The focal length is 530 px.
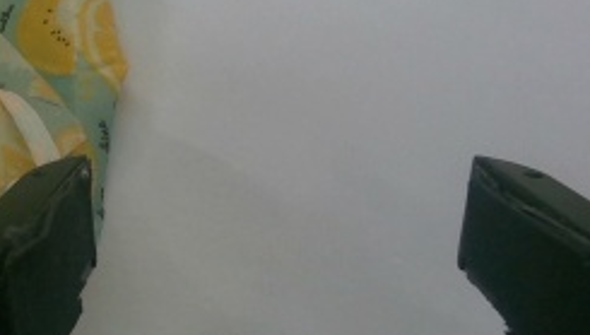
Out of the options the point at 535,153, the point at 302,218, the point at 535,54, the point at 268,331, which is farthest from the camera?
the point at 535,54

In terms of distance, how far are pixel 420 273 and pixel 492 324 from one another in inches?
1.01

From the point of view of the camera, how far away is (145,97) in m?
0.21

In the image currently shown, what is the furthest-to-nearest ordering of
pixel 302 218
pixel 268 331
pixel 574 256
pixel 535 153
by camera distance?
pixel 535 153 > pixel 302 218 > pixel 268 331 > pixel 574 256

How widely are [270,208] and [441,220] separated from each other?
59 millimetres

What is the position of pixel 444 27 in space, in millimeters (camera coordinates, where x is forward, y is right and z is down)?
(244, 66, -63)

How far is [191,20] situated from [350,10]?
0.07 m

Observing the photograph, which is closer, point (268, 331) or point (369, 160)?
point (268, 331)

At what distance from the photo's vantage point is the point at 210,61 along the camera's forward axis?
0.22 metres

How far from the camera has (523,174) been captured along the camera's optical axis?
9.3 centimetres

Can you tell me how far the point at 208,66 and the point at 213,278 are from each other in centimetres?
9.4

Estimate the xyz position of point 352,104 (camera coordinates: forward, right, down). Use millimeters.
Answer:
(214, 22, -25)

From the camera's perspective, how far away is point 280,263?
17.4cm

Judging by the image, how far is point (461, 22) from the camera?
247 mm

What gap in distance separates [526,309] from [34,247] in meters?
0.07

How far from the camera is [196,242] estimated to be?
17.4 cm

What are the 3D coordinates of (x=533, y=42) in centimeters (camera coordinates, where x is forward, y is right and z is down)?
(24.4, 10.4, -5.6)

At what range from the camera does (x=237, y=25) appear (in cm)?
23.3

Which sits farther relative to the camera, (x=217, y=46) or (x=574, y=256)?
(x=217, y=46)

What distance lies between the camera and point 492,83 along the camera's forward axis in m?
0.23

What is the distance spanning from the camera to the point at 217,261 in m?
0.17

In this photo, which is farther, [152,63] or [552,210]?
[152,63]
